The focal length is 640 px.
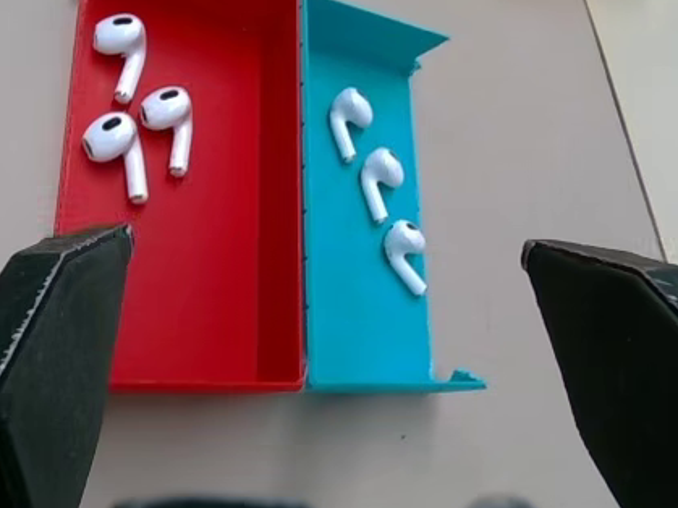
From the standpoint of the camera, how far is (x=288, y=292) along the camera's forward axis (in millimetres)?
210

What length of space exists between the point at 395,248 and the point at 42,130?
0.449 ft

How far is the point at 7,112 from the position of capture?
0.650 feet

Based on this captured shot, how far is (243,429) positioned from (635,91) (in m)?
0.310

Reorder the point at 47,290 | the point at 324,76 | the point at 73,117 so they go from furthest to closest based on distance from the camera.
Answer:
the point at 324,76
the point at 73,117
the point at 47,290

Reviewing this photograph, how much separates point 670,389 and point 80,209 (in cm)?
17.8

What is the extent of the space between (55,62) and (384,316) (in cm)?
15.2

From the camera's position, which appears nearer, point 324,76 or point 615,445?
point 615,445

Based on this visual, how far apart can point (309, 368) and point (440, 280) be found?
89 mm

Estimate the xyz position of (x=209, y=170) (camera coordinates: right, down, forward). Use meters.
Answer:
(-0.047, -0.031, 0.229)

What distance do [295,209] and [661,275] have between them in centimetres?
14.9

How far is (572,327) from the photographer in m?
0.092

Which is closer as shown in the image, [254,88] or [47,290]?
[47,290]

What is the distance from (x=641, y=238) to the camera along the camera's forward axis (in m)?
0.346

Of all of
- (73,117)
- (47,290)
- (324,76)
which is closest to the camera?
(47,290)

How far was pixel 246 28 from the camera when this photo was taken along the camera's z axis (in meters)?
0.246

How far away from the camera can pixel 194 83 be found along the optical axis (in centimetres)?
23.4

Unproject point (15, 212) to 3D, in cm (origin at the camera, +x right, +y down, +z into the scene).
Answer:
(-10.1, -1.3, 19.2)

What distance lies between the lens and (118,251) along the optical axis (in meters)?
0.097

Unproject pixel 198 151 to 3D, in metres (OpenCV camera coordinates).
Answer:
(-0.052, -0.038, 0.229)

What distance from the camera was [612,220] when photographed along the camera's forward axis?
33.8 cm

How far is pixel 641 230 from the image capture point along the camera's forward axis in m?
0.348

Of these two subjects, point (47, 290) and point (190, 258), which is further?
point (190, 258)
